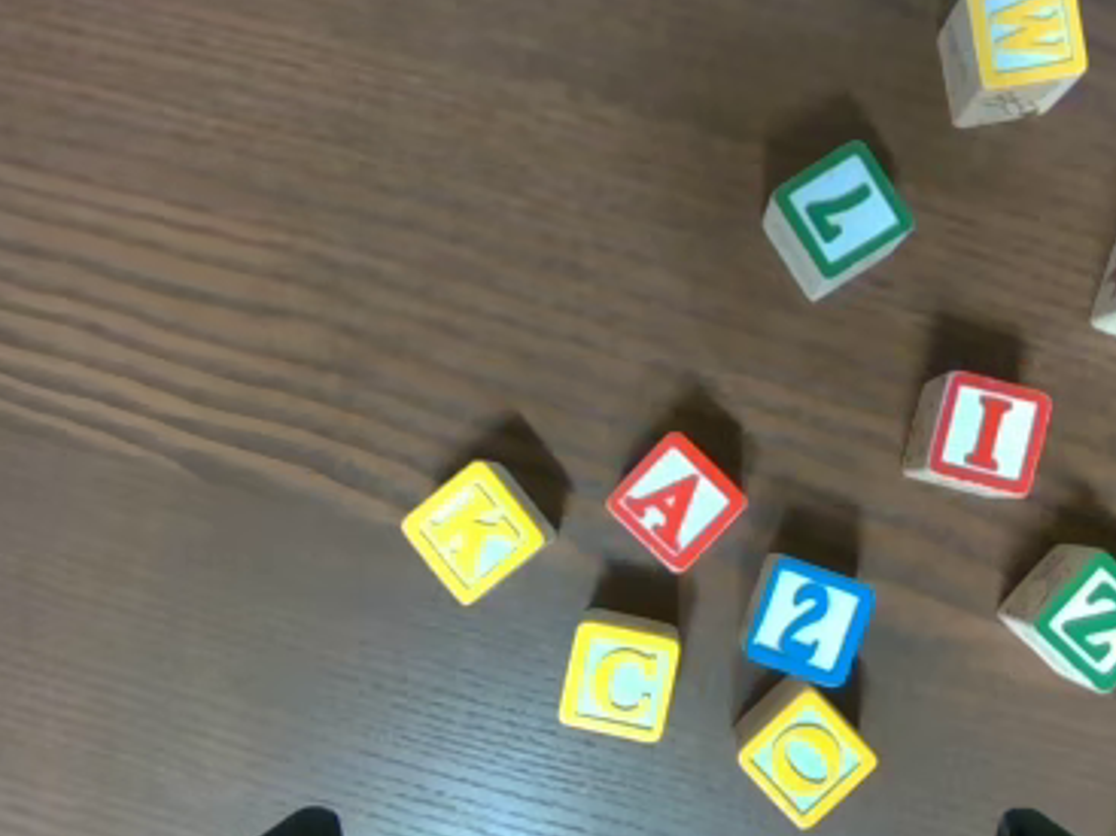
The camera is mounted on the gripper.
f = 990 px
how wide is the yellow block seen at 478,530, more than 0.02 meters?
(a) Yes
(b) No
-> (a)
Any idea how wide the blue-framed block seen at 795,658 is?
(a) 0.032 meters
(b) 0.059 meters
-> (a)
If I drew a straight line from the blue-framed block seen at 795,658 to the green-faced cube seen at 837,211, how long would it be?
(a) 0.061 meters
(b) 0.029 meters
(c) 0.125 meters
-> (c)
